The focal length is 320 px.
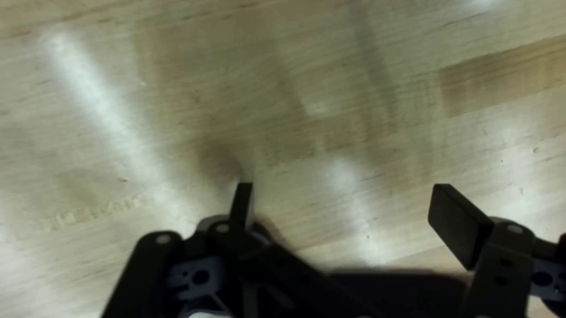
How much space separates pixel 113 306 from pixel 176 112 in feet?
0.283

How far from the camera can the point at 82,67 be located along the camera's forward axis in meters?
0.132

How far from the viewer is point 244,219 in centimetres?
12.4

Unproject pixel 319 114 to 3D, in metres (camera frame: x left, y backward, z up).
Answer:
(-0.017, -0.154, 0.021)

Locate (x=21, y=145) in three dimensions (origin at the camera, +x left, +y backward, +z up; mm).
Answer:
(113, -140, 6)

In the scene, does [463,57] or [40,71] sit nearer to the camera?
[40,71]

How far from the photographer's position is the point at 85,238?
15.9cm

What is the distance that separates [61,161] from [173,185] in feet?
0.159

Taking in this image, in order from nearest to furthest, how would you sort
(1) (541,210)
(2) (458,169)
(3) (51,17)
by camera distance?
(3) (51,17)
(2) (458,169)
(1) (541,210)

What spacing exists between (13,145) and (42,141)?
0.038 feet

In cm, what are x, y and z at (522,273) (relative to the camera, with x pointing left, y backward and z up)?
(-6.4, -8.7, -3.0)

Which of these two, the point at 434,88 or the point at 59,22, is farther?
the point at 434,88

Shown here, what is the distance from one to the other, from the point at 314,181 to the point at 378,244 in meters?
0.058

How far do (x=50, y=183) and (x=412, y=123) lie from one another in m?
0.174

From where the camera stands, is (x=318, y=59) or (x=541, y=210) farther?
(x=541, y=210)

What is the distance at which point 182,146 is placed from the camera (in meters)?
0.150

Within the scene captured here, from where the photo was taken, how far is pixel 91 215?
0.156m

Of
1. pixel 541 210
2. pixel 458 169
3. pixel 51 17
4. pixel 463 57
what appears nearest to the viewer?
pixel 51 17

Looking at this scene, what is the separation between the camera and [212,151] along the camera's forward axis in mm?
153

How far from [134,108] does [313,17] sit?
0.285ft

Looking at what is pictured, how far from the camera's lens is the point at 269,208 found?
168 millimetres

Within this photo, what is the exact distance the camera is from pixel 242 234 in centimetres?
11.0

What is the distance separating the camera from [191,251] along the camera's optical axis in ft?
0.358
